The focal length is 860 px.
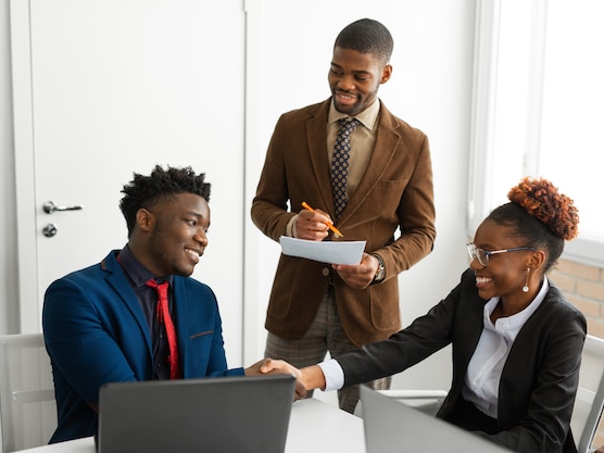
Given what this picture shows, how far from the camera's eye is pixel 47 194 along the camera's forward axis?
125 inches

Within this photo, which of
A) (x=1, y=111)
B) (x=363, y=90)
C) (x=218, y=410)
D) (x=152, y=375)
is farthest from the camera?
(x=1, y=111)

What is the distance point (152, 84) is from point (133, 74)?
0.09 metres

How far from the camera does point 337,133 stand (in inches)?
107

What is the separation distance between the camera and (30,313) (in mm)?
3220

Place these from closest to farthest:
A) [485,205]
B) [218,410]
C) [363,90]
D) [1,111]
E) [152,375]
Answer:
[218,410], [152,375], [363,90], [1,111], [485,205]

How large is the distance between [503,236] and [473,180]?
1.87m

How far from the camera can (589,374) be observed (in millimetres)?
2179

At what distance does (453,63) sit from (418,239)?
149cm

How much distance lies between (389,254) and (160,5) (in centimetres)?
142

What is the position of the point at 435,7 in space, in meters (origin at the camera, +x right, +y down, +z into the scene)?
(0.59, -0.98, 3.84)

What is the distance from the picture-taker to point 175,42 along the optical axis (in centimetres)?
337

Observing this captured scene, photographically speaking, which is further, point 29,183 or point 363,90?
point 29,183

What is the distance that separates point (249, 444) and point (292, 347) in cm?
121

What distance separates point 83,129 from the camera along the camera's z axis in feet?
10.6

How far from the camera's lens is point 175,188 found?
219cm

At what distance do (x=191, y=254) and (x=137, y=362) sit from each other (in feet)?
0.98

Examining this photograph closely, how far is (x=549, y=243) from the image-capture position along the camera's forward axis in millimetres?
2172

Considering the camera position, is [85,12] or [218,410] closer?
[218,410]

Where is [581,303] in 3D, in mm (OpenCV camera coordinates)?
(1148, 317, 3542)

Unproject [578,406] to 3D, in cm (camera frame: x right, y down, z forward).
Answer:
(70, 46, 220)

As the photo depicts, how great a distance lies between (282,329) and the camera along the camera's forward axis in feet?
8.97

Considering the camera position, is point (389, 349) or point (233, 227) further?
point (233, 227)
